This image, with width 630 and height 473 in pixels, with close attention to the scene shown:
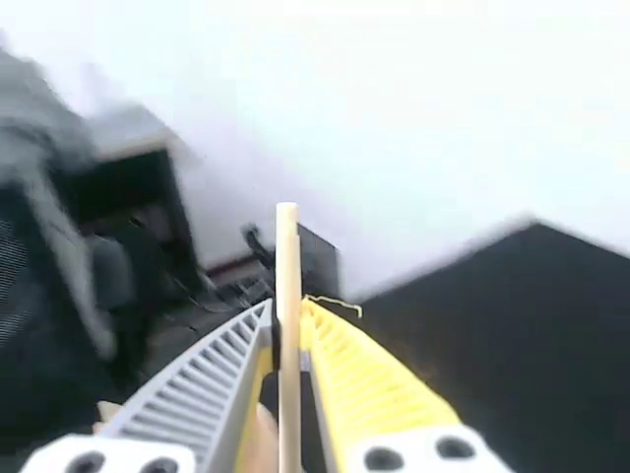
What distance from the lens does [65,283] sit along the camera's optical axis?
61.0 centimetres

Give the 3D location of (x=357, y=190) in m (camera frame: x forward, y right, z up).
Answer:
(0.948, 0.113, 0.085)

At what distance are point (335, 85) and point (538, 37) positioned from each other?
378 mm

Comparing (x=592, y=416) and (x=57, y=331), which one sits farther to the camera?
(x=57, y=331)

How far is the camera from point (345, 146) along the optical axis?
2.992 ft

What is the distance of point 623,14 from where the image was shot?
1.603 ft

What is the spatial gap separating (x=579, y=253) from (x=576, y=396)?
0.290 meters

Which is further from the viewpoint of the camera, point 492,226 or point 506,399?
point 492,226

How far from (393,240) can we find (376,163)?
17.3 centimetres

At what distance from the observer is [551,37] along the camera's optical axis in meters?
0.551

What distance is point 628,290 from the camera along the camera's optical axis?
23.81 inches

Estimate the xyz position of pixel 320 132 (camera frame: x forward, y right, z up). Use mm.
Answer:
(948, 34, 208)

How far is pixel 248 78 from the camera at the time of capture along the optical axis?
1032 millimetres

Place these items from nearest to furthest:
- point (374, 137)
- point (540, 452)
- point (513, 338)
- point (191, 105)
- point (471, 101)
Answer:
1. point (540, 452)
2. point (513, 338)
3. point (471, 101)
4. point (374, 137)
5. point (191, 105)

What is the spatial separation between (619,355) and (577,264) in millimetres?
185

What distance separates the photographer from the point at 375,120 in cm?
82.2

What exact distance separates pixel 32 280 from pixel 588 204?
745 millimetres

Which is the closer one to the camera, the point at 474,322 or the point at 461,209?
the point at 474,322

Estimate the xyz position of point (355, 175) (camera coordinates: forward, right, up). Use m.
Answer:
(0.931, 0.107, 0.114)

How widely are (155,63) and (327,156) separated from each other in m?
0.588

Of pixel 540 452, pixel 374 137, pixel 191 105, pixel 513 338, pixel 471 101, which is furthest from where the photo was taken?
pixel 191 105

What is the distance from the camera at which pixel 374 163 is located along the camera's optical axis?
874 mm

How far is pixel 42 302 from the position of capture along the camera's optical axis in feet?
1.954
